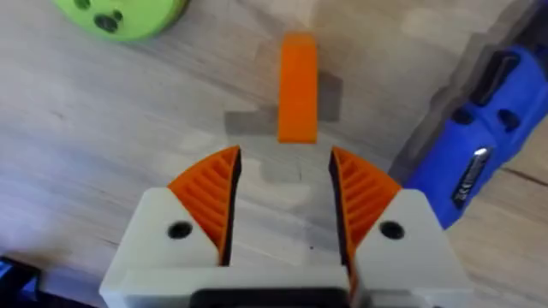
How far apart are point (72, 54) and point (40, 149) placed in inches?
3.80

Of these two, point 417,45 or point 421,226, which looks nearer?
point 421,226

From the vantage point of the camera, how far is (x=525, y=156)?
10.11 inches

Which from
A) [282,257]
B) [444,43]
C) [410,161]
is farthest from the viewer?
[282,257]

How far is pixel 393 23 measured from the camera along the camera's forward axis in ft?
0.701

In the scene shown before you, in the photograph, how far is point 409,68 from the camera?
227 millimetres

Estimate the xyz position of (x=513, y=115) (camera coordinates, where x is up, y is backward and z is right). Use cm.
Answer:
(2.2, -20.0, 15.1)

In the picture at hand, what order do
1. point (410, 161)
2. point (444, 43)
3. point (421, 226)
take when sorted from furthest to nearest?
point (410, 161)
point (444, 43)
point (421, 226)

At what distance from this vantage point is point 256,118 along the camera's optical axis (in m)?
0.250

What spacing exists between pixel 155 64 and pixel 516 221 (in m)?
0.340

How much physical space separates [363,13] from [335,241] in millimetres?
206

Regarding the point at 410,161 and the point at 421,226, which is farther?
the point at 410,161

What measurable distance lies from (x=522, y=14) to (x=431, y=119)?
0.286ft

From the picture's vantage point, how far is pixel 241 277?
0.090 meters

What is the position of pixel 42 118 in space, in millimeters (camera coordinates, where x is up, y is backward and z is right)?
(26, -257, -193)

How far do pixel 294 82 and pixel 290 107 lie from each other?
1.5 cm

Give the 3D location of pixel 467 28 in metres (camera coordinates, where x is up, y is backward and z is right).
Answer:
(0.083, -0.213, 0.130)

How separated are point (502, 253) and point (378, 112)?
0.664 ft

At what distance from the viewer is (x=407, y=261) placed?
10.0cm

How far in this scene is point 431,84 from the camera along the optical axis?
23.2 centimetres

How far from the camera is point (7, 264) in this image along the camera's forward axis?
1.083ft

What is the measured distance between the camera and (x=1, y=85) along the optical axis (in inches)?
9.62

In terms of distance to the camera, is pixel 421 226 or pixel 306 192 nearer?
pixel 421 226
